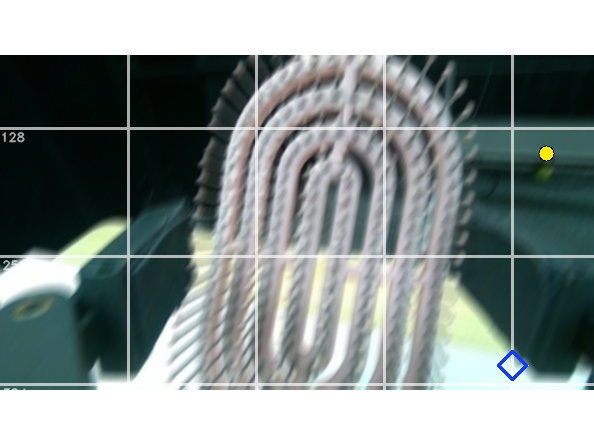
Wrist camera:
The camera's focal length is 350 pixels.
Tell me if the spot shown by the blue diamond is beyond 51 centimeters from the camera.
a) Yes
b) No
b)

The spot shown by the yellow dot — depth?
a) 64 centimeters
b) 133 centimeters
b)

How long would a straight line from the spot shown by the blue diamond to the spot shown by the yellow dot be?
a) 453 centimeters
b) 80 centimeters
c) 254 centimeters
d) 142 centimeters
d)

